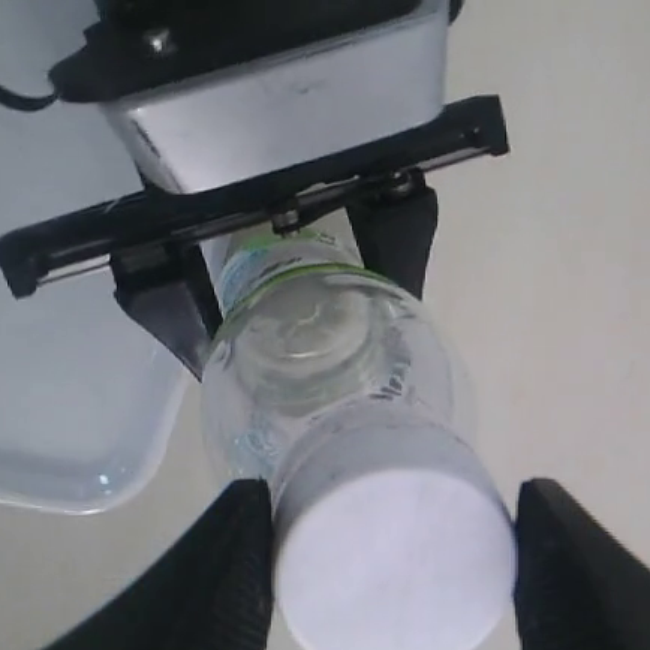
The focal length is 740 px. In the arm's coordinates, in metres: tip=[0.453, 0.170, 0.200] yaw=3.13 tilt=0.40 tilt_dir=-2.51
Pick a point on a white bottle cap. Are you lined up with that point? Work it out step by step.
White bottle cap: at (378, 610)
Spot straight below the gripper: (221, 341)
Gap right in the image ≈ -0.016 m, after correcting for the viewing angle (in raw pixels, the point is right of the landing spot)
Gap up in the image ≈ 0.009 m, after correcting for the viewing angle (in raw pixels, the point is below the landing spot)
Image right, in the arm's axes = (cos(yaw), sin(yaw)) = (cos(3.13), sin(3.13)) = (-1.000, 0.012)
Image up, in the arm's axes = (-sin(yaw), cos(yaw)) = (-0.012, -1.000)
Move = gap right × image right + gap up × image up = -0.016 × (-1.000, 0.012) + 0.009 × (-0.012, -1.000) = (0.016, -0.009) m
Target = tip + move = (0.453, 0.170) + (0.016, -0.009) = (0.469, 0.161) m
Length of the move = √(0.016² + (-0.009)²) = 0.018 m
Lined up (within 0.02 m)? 0.018 < 0.02, so yes
